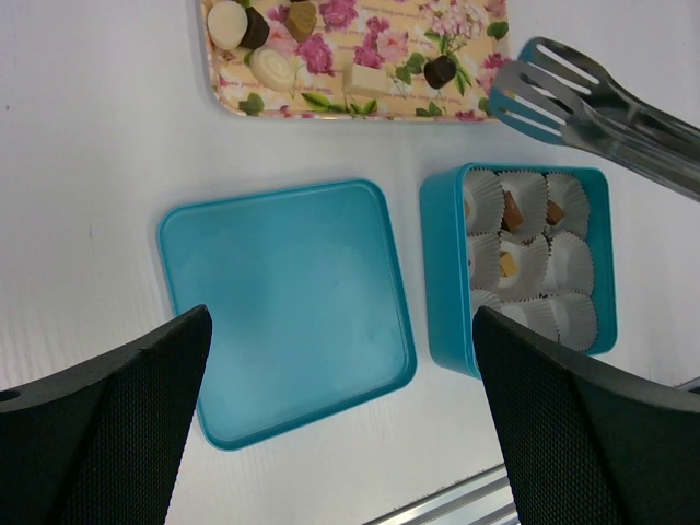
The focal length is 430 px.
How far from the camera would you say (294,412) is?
1.138 ft

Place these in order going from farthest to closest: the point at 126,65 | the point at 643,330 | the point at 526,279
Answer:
the point at 643,330, the point at 526,279, the point at 126,65

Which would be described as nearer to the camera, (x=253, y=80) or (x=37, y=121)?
(x=37, y=121)

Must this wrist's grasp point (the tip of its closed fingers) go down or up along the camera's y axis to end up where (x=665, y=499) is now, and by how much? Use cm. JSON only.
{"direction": "down", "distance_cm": 1.7}

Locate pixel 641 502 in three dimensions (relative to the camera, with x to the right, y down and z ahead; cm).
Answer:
(4.7, 3.8, 6.9)

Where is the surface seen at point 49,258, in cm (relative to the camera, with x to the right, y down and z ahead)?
(-19.9, -0.4, 28.1)

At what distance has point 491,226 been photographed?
401 millimetres

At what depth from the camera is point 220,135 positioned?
328mm

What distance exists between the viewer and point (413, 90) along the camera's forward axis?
15.60 inches

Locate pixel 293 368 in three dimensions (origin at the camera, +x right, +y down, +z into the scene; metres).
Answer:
(-0.046, 0.083, 0.348)

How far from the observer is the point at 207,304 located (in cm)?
32.2

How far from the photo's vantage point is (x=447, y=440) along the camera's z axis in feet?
1.336

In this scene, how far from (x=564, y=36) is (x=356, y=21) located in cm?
26.7

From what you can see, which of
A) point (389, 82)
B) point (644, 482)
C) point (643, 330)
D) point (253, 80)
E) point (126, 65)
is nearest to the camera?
point (644, 482)

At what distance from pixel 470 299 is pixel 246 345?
18.4 centimetres

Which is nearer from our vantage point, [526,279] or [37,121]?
[37,121]

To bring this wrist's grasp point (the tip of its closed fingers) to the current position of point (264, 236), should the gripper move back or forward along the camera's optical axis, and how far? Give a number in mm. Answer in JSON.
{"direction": "forward", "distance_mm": 191}

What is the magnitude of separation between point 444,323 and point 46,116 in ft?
1.102

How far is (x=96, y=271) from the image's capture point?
292mm

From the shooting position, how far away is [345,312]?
367mm

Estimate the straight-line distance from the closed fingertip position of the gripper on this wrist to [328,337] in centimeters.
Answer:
21.6

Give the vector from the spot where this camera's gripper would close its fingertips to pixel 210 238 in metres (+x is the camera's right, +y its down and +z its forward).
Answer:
(-0.103, -0.038, 0.174)

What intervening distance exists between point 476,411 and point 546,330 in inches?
4.15

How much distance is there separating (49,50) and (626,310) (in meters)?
0.615

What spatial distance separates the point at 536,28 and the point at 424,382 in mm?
396

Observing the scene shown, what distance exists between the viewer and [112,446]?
0.087 meters

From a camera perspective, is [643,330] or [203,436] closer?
[203,436]
